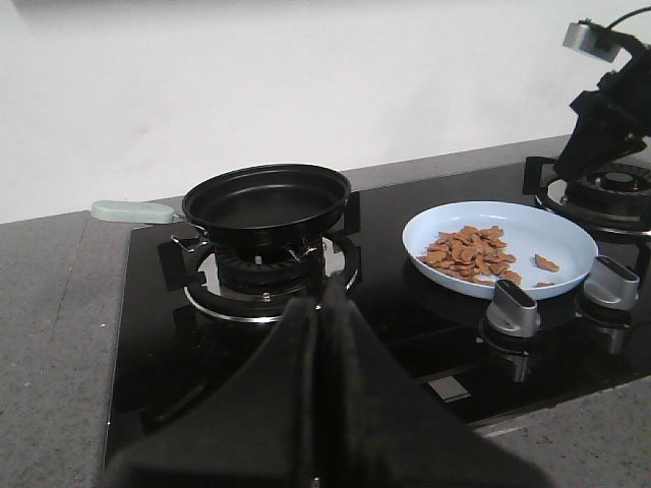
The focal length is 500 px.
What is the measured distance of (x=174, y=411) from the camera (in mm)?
358

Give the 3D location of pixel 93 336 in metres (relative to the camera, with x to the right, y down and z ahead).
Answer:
(-0.208, 0.102, 0.449)

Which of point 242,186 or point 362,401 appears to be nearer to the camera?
point 362,401

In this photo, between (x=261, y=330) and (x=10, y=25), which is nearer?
(x=261, y=330)

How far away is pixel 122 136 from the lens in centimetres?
68.4

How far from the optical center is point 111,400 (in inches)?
14.65

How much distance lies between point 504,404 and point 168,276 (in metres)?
0.303

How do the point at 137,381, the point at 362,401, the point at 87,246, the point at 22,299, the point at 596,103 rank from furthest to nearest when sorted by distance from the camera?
the point at 87,246, the point at 22,299, the point at 596,103, the point at 137,381, the point at 362,401

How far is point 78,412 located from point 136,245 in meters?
0.260

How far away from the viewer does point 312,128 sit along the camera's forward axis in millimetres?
759

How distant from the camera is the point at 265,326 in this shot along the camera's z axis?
435mm

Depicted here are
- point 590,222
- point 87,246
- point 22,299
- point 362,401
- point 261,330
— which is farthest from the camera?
point 87,246

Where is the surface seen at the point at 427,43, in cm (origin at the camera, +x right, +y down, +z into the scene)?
(15.2, -26.8, 75.3)

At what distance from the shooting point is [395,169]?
0.796 m

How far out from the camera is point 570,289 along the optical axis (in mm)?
446

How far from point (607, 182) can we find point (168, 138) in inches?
22.54

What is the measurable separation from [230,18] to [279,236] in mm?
375

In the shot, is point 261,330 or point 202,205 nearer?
point 261,330

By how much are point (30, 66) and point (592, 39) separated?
2.083ft

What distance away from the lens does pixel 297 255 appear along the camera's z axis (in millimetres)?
453

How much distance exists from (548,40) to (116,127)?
0.676 m

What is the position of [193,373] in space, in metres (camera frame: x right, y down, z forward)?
(-0.103, 0.119, 0.390)

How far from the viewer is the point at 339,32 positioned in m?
0.708
